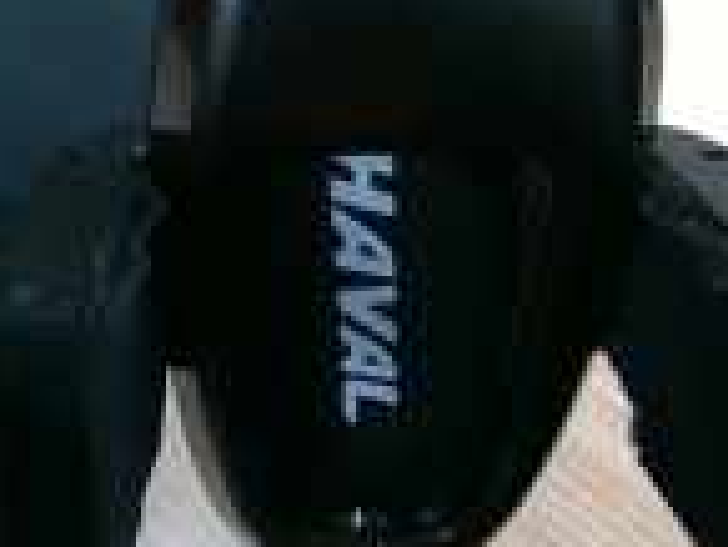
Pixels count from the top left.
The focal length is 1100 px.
**Question:** Is pixel <288, 52> more distant from the camera than 5 cm?
**Answer:** Yes.

**Question:** What's the distance between pixel <288, 52> and pixel <82, 278> in cm? Digits only.
**Answer:** 2.4

**Question:** Please determine how far apart pixel <57, 37> and pixel <112, 248> are. Use cm. Digits only.
**Answer:** 14.6

**Question:** Pixel <318, 474> is how far from the camera in cm? Digits only.
**Answer:** 9.9

**Question:** How far back from the lens is pixel <82, 278> in cm? Digits only.
**Answer:** 7.6

**Question:** By how much does the camera's distance to pixel <57, 37> exceed its distance to pixel <444, 368> in cm? Digits only.
**Answer:** 11.8

**Question:** Pixel <112, 248> — depth in cm? Digits only.
**Answer:** 8.1

